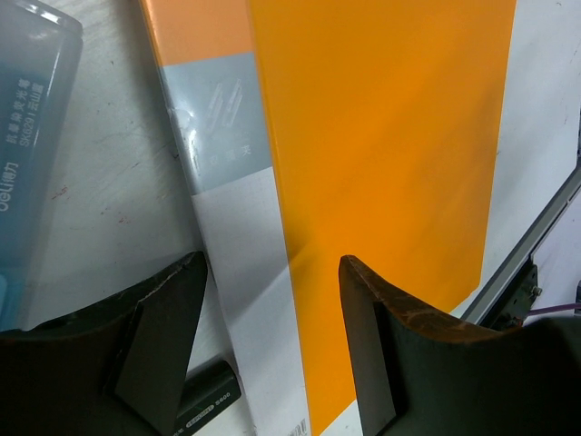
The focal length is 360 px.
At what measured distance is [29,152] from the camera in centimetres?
9.6

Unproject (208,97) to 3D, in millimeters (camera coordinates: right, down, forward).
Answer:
(-25, -41, 119)

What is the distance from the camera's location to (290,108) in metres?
0.14

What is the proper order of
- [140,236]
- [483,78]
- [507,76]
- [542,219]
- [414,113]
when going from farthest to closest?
[542,219] → [507,76] → [483,78] → [414,113] → [140,236]

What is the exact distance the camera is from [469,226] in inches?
11.15

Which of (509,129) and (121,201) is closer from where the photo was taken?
(121,201)

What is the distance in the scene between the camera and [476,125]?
24.3cm

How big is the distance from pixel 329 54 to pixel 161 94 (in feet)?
0.23

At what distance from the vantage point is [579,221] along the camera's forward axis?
0.46m

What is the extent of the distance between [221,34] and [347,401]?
0.23m

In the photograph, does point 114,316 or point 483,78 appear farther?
point 483,78

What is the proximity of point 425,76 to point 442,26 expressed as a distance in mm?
27

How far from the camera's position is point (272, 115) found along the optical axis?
5.45 inches

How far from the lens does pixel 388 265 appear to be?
22.5 centimetres

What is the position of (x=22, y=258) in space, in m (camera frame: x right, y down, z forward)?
(-0.077, 0.011, 0.104)

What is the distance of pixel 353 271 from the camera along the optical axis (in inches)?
4.67

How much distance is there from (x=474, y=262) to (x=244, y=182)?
255mm

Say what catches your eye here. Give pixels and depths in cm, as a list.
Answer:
- translucent blue case (27,136): 9.5 cm
- orange cover (381,136): 18.4 cm
